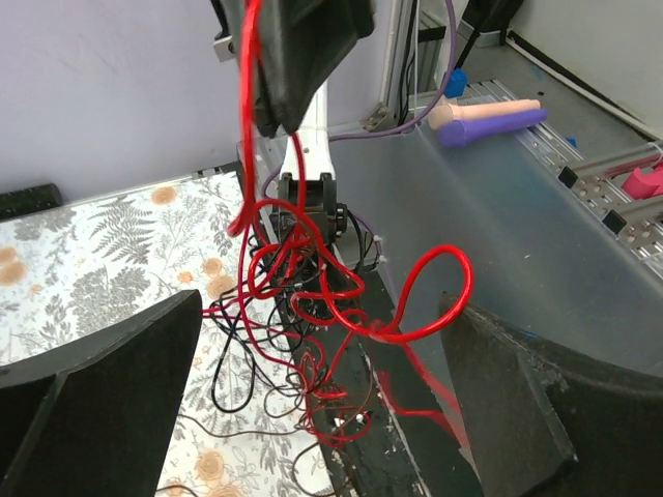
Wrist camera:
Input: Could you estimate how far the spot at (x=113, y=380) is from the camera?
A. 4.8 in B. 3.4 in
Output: B.
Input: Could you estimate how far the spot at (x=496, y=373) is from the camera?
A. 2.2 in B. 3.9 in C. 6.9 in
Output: B.
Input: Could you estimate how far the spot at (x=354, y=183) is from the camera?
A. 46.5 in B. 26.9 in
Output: B.
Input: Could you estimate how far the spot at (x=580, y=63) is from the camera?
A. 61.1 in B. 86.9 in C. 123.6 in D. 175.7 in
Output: B.
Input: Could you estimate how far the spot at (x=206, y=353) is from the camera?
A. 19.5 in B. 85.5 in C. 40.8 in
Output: A.
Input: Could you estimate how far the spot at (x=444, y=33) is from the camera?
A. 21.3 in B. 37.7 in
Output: B.
